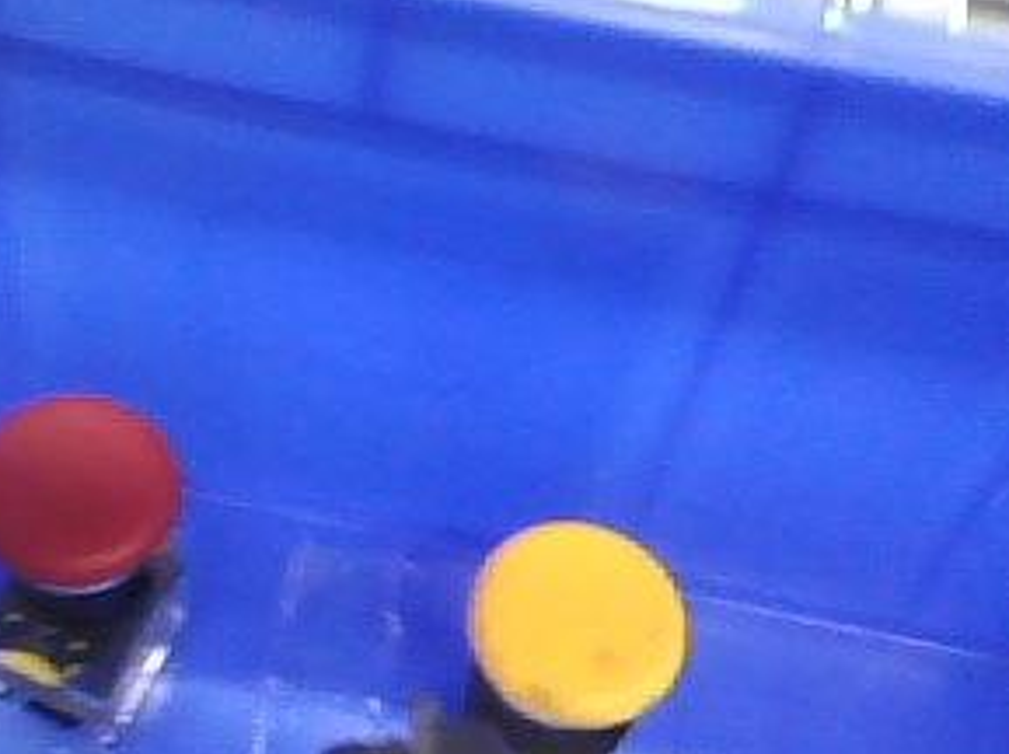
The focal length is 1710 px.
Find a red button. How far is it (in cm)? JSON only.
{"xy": [78, 476], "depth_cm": 29.6}
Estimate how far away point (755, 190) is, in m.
0.28
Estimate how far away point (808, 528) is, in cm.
34.7
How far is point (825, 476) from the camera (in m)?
0.33
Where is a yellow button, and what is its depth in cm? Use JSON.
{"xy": [574, 609], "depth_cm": 29.2}
